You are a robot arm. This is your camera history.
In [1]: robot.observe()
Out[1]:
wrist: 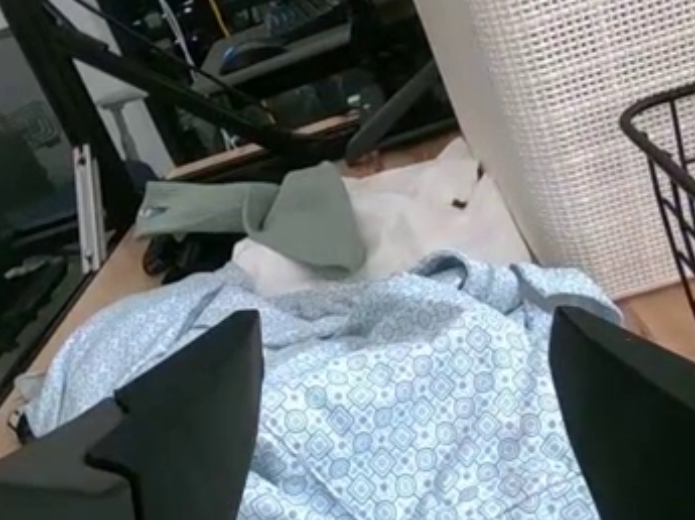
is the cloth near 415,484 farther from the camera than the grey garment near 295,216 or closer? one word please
closer
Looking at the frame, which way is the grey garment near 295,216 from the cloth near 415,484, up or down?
up
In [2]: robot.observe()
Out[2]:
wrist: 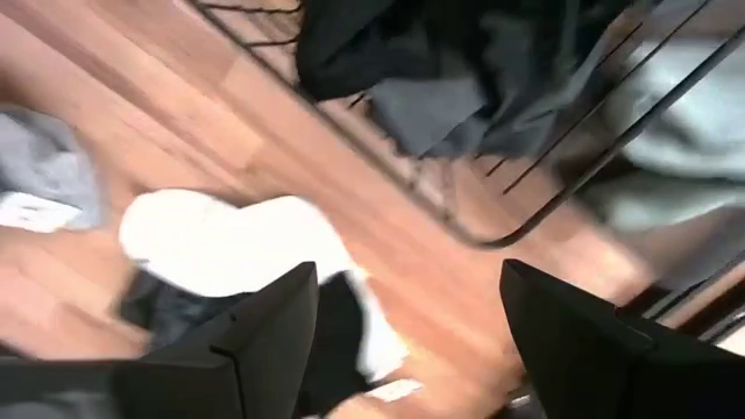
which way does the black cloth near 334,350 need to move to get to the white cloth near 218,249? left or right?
left
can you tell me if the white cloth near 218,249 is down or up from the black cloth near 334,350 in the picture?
up
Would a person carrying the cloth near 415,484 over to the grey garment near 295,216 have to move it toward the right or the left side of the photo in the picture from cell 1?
left
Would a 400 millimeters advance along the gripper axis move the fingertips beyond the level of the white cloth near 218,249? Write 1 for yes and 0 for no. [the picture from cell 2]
1
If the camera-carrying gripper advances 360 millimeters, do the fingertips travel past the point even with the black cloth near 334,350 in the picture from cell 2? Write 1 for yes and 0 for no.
1
